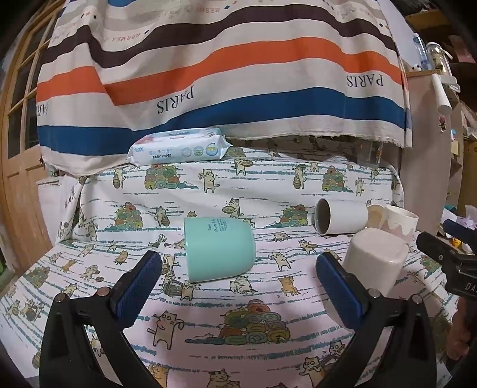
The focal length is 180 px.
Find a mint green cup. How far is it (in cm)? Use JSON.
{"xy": [219, 245], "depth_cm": 21.5}
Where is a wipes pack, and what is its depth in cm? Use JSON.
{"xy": [196, 144], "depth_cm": 34.4}
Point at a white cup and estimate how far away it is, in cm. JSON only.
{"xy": [335, 216], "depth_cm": 33.5}
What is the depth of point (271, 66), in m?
0.336
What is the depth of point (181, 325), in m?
0.164
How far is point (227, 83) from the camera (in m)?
0.364
